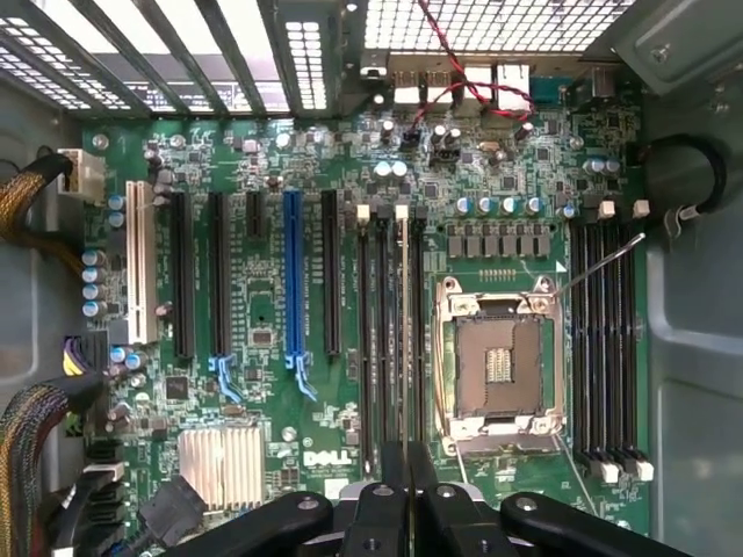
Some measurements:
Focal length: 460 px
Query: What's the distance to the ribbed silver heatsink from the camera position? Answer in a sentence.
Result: As far as I can tell, the ribbed silver heatsink is 25.2 cm from the camera.
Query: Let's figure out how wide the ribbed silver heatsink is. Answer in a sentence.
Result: The estimated width of the ribbed silver heatsink is 4.5 cm.
